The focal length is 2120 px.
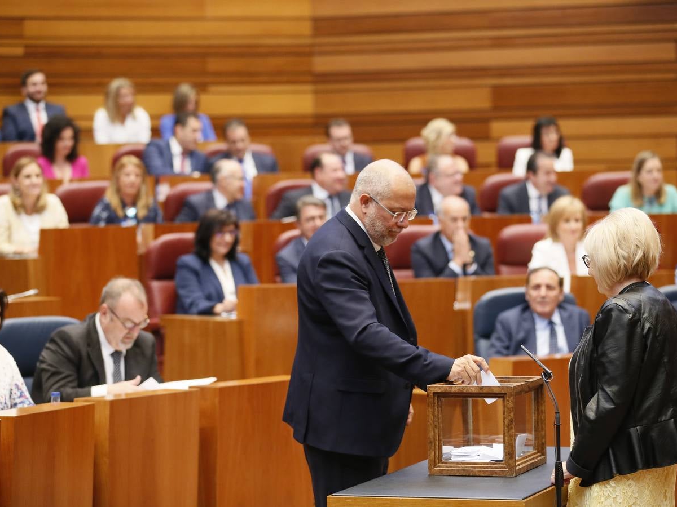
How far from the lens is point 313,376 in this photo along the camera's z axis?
4.46 m

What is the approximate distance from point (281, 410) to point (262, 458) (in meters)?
0.18

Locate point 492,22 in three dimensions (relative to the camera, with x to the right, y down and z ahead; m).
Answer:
(1.08, -1.62, 14.89)

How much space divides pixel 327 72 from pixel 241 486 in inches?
391

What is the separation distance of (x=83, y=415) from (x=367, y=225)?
979 mm

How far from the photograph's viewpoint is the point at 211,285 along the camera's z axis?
8.70m

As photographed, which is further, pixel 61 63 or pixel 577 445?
pixel 61 63

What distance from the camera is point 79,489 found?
5.06 m

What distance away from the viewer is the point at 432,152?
12771 mm

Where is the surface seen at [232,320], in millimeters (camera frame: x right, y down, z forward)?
(-384, 244, 7673)

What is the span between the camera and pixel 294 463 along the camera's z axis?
20.4 feet

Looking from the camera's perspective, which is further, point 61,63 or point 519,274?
point 61,63

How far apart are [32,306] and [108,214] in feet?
7.56

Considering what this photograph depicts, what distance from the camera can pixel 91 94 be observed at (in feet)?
50.3

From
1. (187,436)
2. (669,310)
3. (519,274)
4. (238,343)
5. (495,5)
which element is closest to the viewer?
(669,310)

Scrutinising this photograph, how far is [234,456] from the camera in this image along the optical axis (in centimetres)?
592

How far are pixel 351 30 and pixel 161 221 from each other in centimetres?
523

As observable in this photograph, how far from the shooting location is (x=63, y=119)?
11873 mm

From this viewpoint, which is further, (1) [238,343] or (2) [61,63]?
(2) [61,63]

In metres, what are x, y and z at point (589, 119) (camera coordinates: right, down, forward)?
(1.76, -0.94, 14.85)

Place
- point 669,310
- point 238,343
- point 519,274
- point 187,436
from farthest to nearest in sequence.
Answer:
point 519,274, point 238,343, point 187,436, point 669,310

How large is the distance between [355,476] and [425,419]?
1942mm

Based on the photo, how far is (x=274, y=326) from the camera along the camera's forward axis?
7.64m
